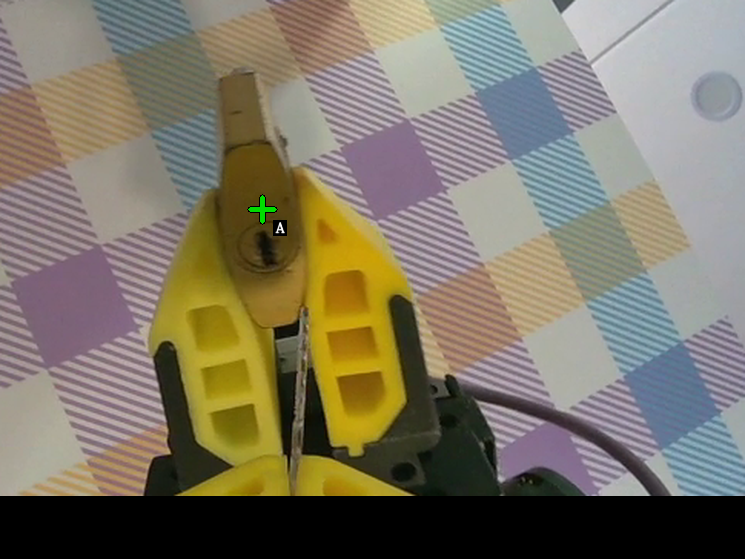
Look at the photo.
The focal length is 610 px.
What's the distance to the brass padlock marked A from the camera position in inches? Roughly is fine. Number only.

5

